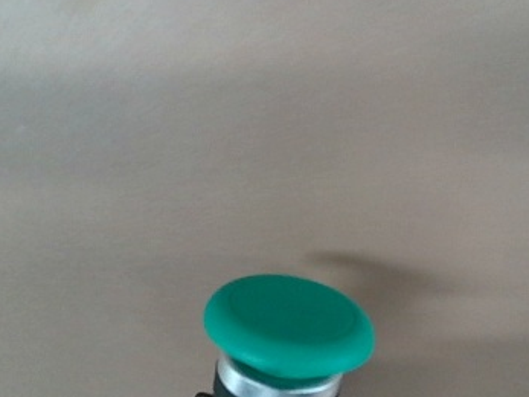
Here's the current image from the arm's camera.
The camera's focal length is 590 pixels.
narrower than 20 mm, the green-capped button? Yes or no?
no
